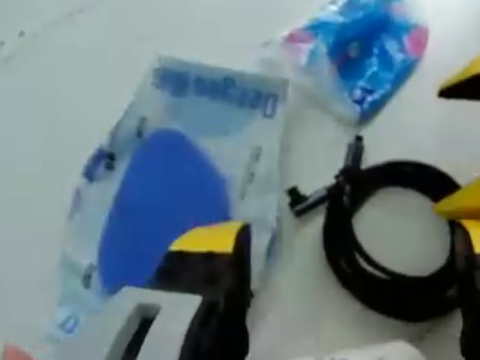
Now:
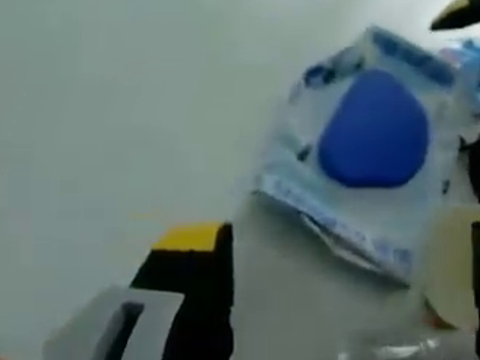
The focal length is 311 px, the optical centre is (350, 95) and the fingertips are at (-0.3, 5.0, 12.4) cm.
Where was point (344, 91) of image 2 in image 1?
[121, 176]
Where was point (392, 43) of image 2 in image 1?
[183, 75]
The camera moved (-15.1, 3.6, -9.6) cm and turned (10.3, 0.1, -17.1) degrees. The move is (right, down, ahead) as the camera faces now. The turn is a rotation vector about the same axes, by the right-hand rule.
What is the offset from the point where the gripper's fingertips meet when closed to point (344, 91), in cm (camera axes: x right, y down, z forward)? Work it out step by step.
In image 1: (121, 176)
Lens distortion: too large to triangulate
Depth by eye ≈ 23.8 cm
Right of the camera = (x − centre x) × depth / focal length = (344 − 350) × 23.8 / 311 = -0.5 cm
Down from the camera = (y − centre y) × depth / focal length = (91 − 95) × 23.8 / 311 = -0.3 cm
Offset = (right, down, depth) − fingertips = (-0.5, -0.3, 23.8) − (-0.3, 5.0, 12.4) = (-0.2, -5.3, 11.4) cm
Between the fingers? no
